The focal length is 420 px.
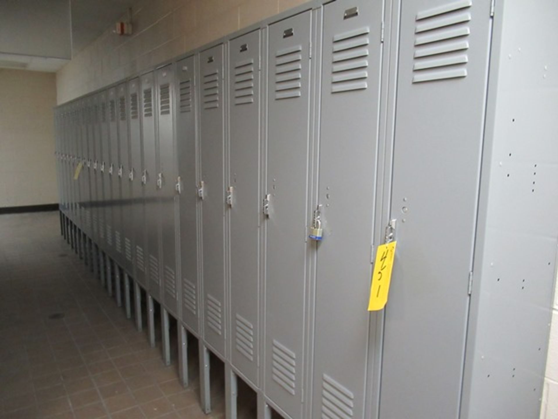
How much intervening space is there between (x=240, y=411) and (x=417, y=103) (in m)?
2.36

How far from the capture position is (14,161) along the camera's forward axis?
9.55 m

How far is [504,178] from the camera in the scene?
1.11 metres

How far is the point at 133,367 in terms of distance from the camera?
10.8 ft

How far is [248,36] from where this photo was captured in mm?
1990

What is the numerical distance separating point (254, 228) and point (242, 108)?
23.4 inches

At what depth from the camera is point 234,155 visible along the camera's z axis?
217cm

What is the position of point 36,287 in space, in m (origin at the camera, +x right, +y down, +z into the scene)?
(-2.93, 0.94, 5.06)

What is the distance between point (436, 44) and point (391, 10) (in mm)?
210

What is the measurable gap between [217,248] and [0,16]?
4064 millimetres

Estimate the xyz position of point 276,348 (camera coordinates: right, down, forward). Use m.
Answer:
(-0.01, 0.64, 1.94)

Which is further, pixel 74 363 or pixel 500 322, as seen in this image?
pixel 74 363

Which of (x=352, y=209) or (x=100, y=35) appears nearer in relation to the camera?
(x=352, y=209)

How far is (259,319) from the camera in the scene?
2.05 metres

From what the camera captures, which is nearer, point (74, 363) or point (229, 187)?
point (229, 187)

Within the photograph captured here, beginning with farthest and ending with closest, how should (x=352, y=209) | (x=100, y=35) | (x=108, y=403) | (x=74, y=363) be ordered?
(x=100, y=35), (x=74, y=363), (x=108, y=403), (x=352, y=209)

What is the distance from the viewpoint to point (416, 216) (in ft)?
4.08

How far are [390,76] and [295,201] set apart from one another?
0.66 meters

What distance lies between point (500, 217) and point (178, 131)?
2.15 m

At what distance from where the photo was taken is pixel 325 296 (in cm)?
162

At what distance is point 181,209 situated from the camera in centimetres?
281

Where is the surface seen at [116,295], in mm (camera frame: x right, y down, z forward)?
(-1809, 951, 4652)

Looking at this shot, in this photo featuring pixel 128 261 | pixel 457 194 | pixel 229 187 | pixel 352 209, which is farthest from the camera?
pixel 128 261
